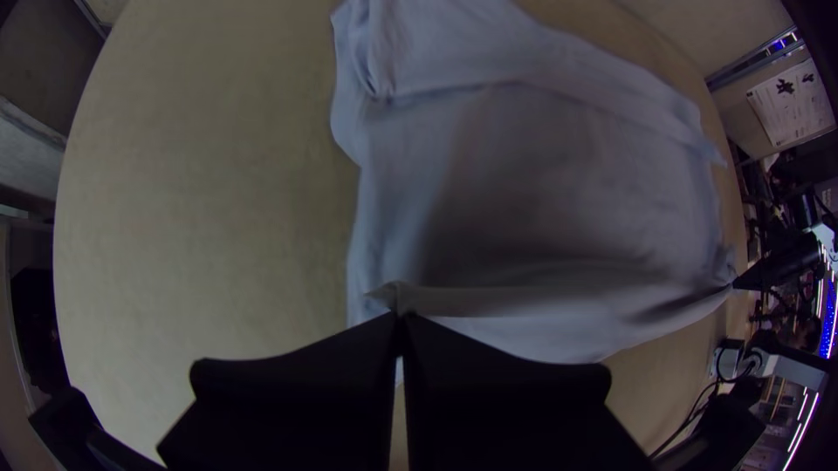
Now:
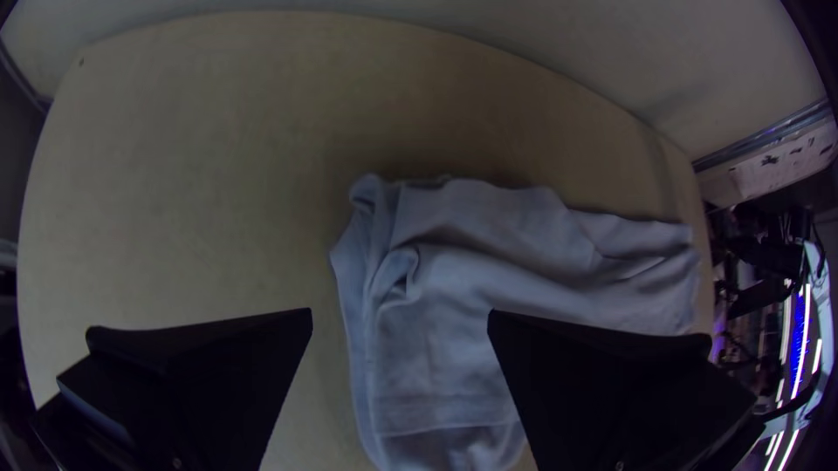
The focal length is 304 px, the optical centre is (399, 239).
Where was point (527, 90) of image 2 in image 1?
out of view
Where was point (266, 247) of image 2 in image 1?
[289, 20]
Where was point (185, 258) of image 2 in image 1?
[231, 34]
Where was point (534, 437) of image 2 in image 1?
on the gripper
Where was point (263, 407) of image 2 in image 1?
on the gripper
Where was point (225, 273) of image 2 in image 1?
[258, 35]
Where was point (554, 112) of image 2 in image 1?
out of view
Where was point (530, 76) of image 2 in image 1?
out of view
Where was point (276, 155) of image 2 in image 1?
out of view
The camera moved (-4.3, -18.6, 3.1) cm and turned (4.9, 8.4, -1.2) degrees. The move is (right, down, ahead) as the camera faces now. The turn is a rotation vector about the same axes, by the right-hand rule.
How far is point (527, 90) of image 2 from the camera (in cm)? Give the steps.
Match in image 1: out of view, so can't triangulate
Depth by eye ≈ 28.2 cm
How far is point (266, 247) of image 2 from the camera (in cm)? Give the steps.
Match in image 1: (289, 20)
Lens distortion: too large to triangulate
Depth by eye ≈ 17.2 cm
